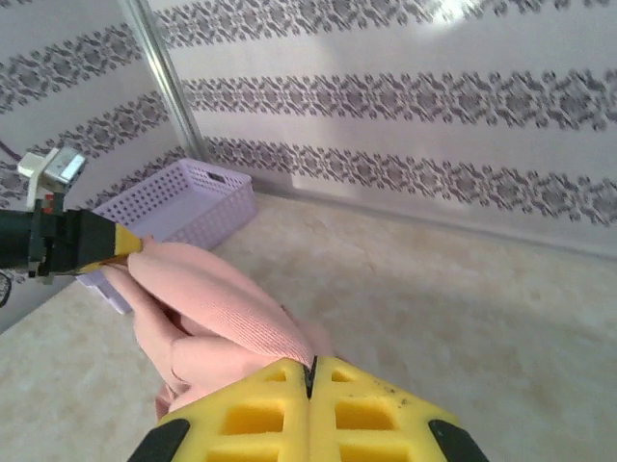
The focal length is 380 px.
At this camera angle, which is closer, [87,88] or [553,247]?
[553,247]

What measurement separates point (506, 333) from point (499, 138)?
260 millimetres

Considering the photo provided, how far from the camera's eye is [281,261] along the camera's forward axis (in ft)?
2.111

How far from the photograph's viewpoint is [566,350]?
1.367 feet

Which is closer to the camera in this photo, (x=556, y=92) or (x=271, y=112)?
(x=556, y=92)

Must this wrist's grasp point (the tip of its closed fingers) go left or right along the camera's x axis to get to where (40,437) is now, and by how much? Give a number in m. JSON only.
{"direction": "left", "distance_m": 0.337}

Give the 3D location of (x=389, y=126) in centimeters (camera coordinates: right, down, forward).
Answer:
(12.9, -17.3, 60.2)

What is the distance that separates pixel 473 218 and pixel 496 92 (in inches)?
8.06

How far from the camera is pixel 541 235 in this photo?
1.833 ft

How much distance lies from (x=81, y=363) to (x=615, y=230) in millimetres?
772

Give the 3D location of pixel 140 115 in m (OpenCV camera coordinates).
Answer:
(-0.363, -0.259, 0.813)

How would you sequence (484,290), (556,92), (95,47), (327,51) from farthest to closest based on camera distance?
(95,47), (327,51), (484,290), (556,92)

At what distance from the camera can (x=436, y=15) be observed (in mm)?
470

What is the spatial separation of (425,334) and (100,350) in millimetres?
473

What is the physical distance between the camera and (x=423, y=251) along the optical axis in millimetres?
589

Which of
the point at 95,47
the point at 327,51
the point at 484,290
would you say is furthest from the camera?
the point at 95,47

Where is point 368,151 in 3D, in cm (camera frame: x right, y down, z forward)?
(10.4, -14.4, 65.5)

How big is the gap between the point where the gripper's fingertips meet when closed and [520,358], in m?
0.417

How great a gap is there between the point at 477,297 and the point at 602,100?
27.0 cm

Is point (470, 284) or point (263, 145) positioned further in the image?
point (263, 145)

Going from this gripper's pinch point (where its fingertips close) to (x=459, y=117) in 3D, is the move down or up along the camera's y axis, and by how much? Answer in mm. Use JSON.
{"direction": "up", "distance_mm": 200}

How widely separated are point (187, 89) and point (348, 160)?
1.356 ft

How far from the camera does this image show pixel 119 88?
0.766 metres

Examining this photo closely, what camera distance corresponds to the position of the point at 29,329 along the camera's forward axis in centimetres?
64.2

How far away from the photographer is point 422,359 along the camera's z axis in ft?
1.466

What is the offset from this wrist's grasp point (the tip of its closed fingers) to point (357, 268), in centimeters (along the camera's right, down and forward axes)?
(7.5, 1.6, 49.9)

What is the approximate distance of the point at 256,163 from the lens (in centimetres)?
85.1
